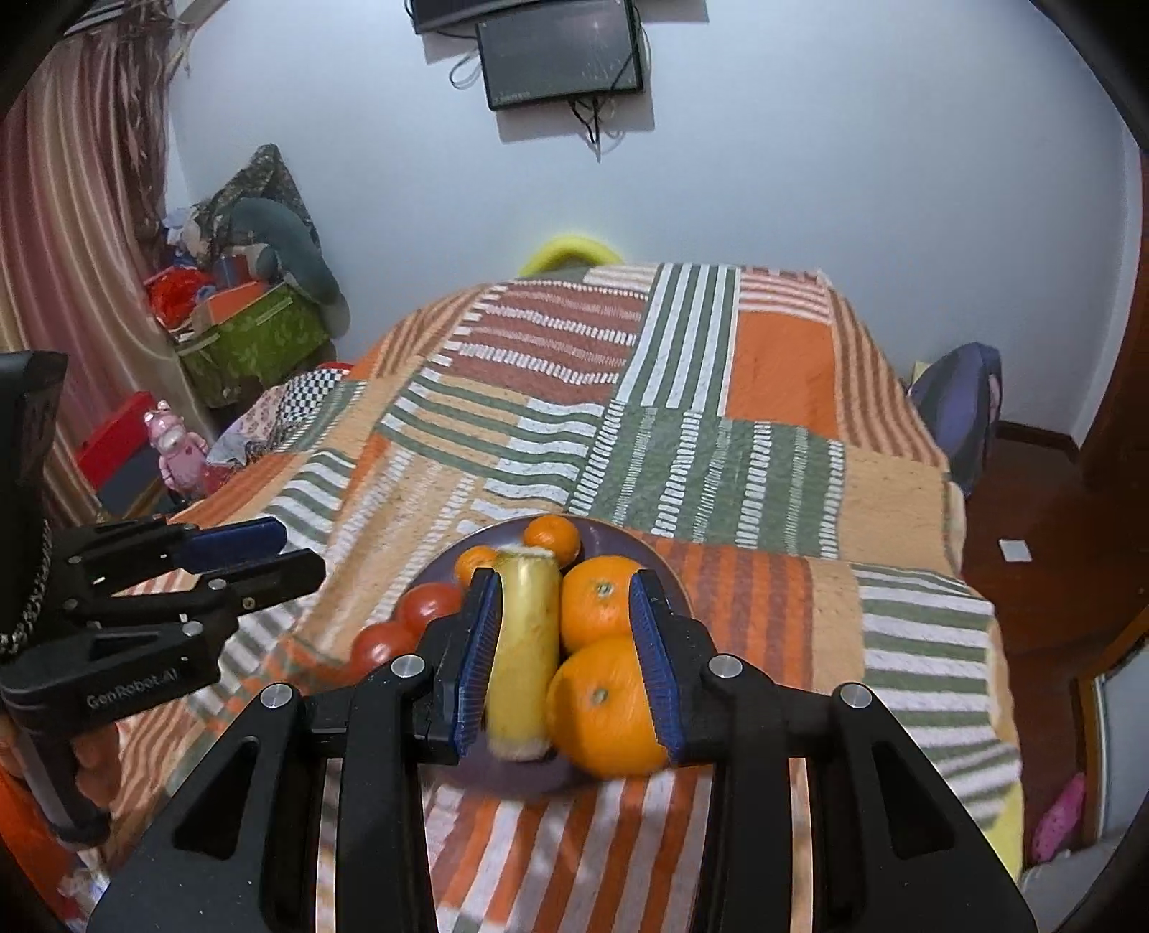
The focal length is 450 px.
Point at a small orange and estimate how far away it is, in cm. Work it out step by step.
Position in the image: (552, 532)
Opposite edges: (531, 521), (578, 553)
Span in the image = √((578 − 531)² + (553 − 521)²) = 57 px
Real span ≈ 3.6 cm
Distance = focal length × real span ÷ span in the image = 450 × 3.6 ÷ 57 = 28.4 cm
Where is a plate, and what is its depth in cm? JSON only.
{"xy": [480, 772], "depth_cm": 19.3}
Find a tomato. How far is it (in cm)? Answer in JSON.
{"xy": [429, 601], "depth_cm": 24.4}
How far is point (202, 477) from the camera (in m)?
0.737
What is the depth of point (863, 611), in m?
0.221
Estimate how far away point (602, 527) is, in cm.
29.4
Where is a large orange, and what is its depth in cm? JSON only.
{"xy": [600, 723], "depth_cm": 16.0}
